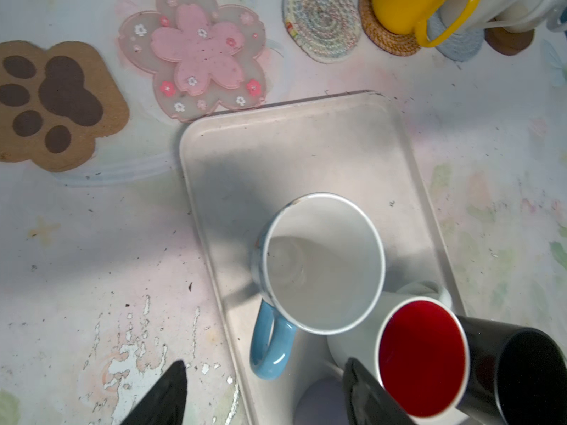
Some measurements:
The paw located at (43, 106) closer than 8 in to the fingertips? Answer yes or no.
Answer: no
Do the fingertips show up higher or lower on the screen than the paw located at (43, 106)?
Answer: lower
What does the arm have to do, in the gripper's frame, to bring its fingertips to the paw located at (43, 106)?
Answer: 7.5 in to the left / 3.4 in up / 6.8 in forward
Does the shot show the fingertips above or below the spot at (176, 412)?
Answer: above
